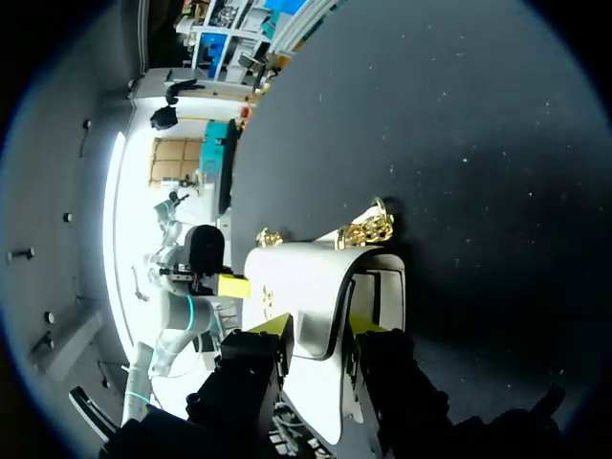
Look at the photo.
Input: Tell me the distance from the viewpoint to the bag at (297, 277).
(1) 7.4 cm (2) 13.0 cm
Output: 2
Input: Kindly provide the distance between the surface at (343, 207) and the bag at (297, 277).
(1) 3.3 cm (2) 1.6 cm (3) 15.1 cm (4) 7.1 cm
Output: 4
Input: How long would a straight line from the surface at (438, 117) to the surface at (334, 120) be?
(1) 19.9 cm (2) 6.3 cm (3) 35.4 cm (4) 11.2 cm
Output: 4
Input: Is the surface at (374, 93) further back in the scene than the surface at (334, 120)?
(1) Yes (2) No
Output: 2
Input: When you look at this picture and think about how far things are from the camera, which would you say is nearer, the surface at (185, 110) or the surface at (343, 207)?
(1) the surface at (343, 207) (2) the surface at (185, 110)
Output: 1
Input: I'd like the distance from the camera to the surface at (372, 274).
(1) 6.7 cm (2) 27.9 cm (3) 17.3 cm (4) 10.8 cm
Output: 4
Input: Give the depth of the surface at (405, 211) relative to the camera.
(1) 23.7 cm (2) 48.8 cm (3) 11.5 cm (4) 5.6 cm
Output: 3
